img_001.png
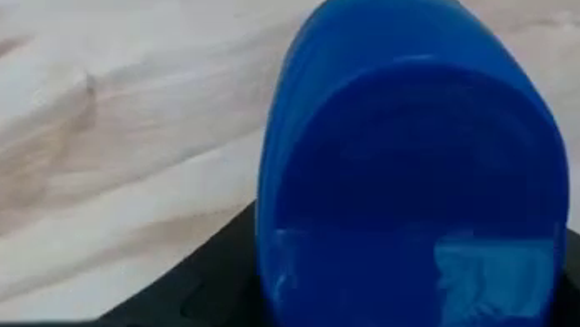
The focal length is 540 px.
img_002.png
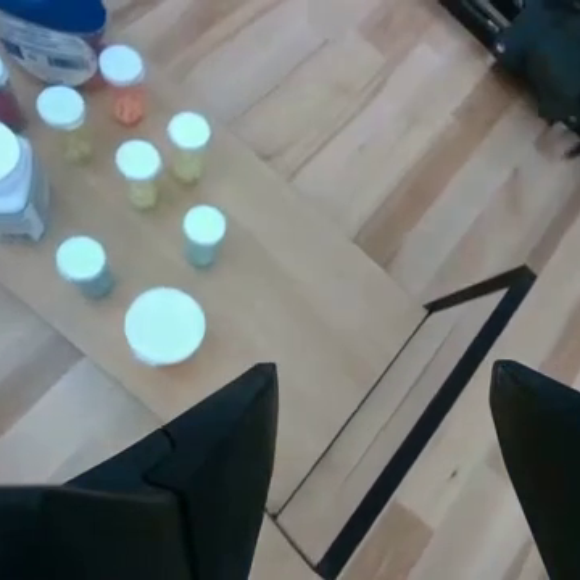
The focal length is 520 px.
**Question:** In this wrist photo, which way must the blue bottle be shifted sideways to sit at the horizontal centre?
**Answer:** right

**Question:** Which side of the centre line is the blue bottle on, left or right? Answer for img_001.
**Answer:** right

